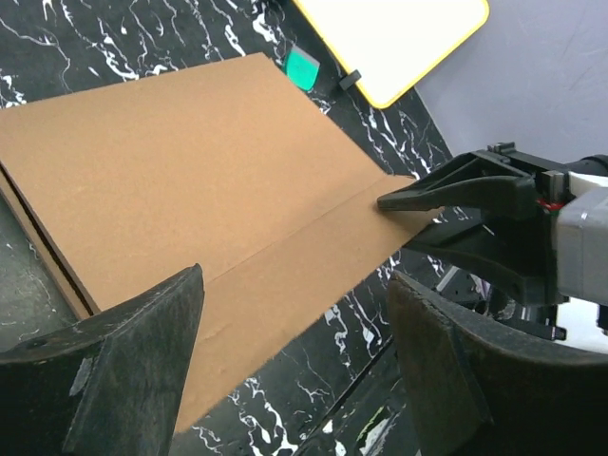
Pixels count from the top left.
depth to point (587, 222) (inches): 5.9
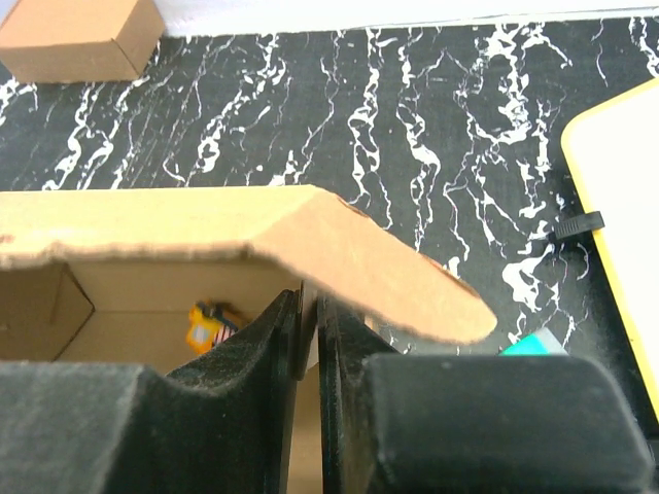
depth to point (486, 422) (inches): 1.2
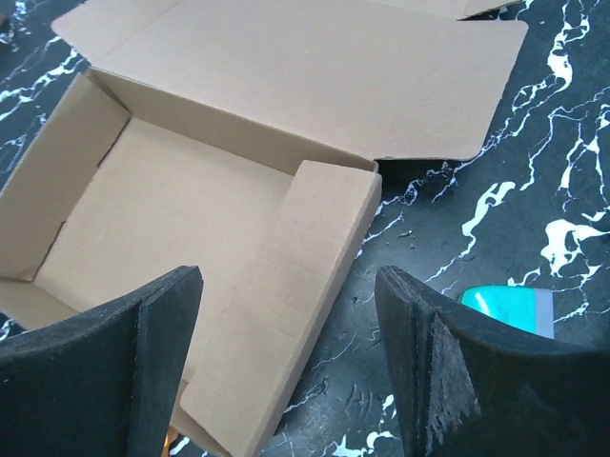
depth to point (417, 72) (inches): 10.2
